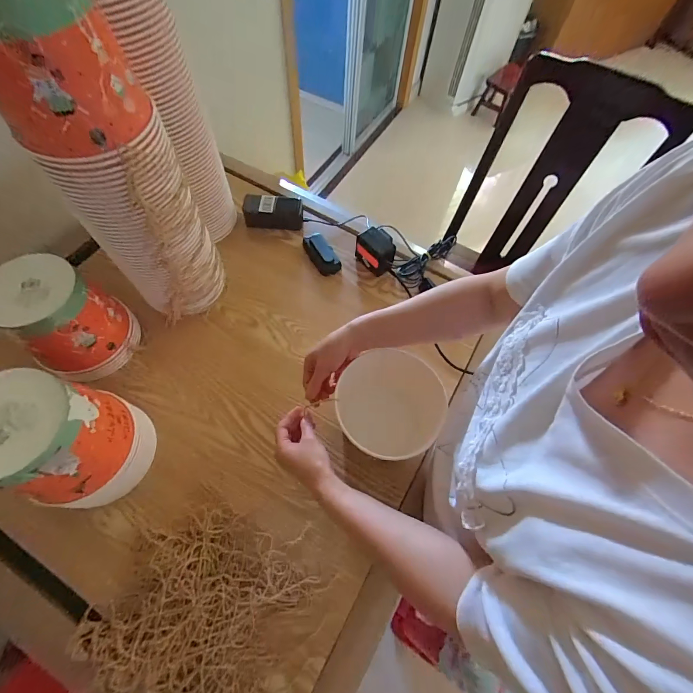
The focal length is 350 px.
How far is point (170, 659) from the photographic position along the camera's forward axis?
0.427 m

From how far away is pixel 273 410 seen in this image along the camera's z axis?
619 millimetres

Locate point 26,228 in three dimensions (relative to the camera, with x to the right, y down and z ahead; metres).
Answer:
(-0.622, -0.230, 0.671)

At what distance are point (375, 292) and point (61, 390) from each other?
551 mm

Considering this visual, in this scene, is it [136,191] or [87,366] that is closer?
[136,191]

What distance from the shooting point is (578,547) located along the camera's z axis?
20.3 cm

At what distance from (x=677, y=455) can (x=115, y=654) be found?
0.615 metres

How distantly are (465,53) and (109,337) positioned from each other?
254.0 cm

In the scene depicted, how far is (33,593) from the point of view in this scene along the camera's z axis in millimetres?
478

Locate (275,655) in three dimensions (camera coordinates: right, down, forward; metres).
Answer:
(-0.095, 0.412, 0.461)

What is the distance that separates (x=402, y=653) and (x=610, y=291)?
4.129ft

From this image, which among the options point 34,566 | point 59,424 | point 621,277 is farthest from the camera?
point 34,566

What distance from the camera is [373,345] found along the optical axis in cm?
51.2

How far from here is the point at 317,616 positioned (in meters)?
0.484

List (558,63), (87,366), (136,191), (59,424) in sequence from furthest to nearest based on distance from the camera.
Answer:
(558,63) > (87,366) > (136,191) > (59,424)

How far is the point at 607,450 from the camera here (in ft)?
0.720

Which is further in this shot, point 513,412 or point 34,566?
point 34,566

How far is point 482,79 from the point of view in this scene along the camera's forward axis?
226.3 cm

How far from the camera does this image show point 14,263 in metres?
0.512

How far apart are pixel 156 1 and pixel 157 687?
2.778 feet

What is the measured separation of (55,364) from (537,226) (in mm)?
1290

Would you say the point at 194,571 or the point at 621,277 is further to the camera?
the point at 194,571

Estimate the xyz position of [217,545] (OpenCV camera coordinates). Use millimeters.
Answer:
(-188, 290, 503)
